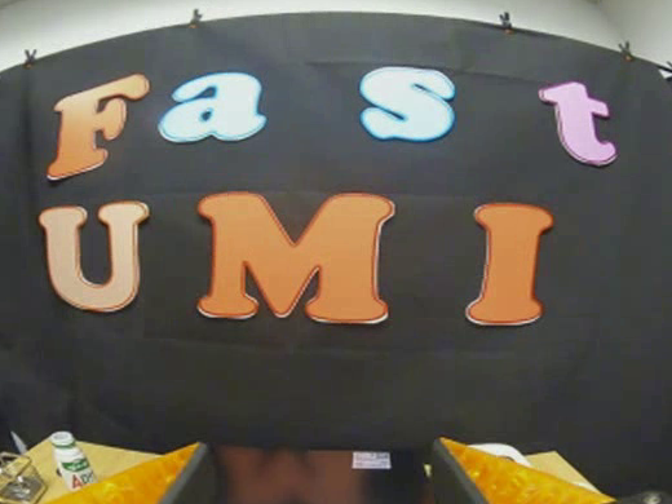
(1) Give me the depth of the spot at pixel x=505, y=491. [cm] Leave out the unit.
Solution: 9.5
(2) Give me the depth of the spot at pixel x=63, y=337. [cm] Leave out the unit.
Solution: 88.1
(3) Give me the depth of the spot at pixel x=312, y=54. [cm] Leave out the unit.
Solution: 84.0
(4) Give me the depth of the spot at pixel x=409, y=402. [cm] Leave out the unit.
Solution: 82.7
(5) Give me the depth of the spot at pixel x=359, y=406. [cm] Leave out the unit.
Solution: 83.4
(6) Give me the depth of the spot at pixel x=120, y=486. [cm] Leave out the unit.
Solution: 9.5
